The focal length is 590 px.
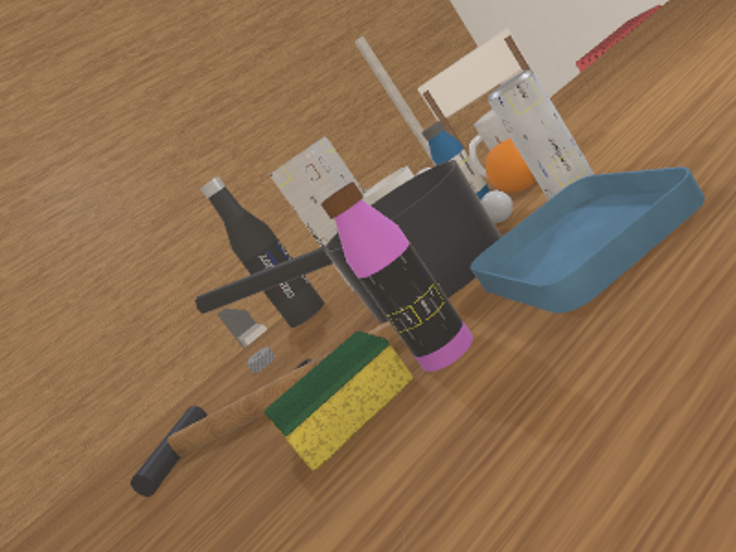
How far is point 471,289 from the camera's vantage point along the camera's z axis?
1.799ft

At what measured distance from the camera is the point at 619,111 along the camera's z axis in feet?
2.52

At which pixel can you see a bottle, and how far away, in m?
[262, 254], 0.803 m

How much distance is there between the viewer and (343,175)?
77.7 centimetres

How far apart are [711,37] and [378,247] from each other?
27.41 inches

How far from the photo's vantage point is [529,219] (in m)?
0.55

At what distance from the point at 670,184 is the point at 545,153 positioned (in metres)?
0.15

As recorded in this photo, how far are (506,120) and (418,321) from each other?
9.99 inches

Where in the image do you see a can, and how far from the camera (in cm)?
(538, 133), 56.4 cm

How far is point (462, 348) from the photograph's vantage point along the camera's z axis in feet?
1.47

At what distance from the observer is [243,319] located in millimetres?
2632

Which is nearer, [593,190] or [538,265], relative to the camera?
[538,265]

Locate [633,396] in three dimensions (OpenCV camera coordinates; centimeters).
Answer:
(13.4, 6.0, 29.5)

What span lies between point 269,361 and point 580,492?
53.8 centimetres

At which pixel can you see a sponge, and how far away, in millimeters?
[339, 396], 441 millimeters

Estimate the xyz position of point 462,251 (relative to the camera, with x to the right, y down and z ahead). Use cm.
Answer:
(9.2, -2.5, 56.4)

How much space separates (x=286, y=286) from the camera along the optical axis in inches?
32.11

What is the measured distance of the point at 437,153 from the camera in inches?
31.03

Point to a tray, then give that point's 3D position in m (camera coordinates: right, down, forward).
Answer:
(584, 232), at (0.185, -0.038, 0.492)
